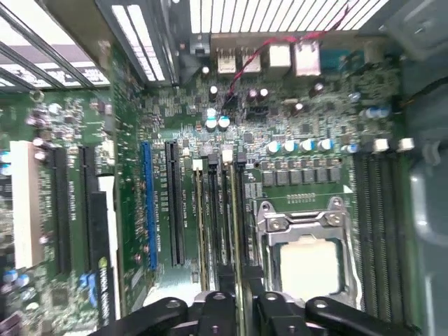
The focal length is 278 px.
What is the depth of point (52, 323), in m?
0.197
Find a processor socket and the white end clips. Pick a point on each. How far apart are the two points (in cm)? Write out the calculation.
Processor socket: pixel (307, 255), depth ≈ 20.5 cm
White end clips: pixel (225, 156), depth ≈ 19.2 cm
Gap in the image plane ≈ 9.5 cm
Depth gap = 20.5 − 19.2 = 1.3 cm
Distance = √(gap in the image plane² + depth gap²) = √(9.5² + 1.3²) = 9.6 cm
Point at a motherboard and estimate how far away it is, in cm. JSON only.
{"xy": [301, 119], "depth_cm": 21.6}
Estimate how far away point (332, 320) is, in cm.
9.5
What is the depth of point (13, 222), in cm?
19.5
